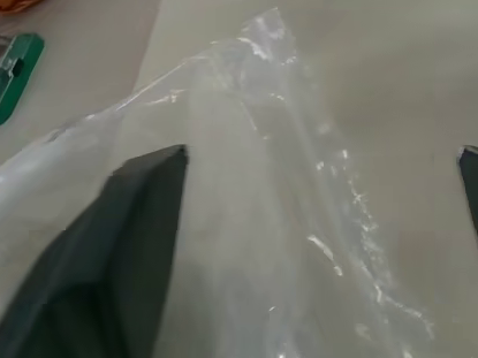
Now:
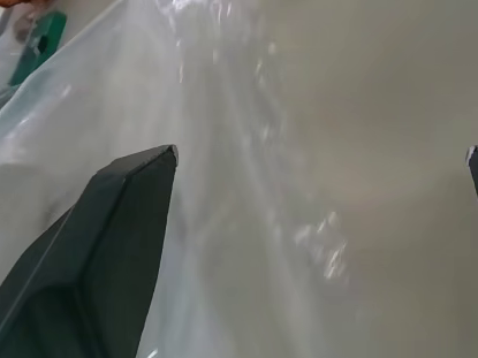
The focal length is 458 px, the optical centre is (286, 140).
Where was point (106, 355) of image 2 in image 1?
on the gripper
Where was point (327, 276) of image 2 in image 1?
out of view
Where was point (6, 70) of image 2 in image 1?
out of view
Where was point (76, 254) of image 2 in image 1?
on the gripper
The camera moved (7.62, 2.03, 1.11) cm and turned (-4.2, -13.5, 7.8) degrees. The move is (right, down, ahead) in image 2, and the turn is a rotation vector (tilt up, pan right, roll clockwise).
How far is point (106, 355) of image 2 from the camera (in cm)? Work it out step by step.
Same point in image 1: it moves with the camera, so can't triangulate
Depth by eye ≈ 6.7 cm
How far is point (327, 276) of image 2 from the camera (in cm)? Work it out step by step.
Same point in image 1: out of view, so can't triangulate
Depth by eye ≈ 11.9 cm
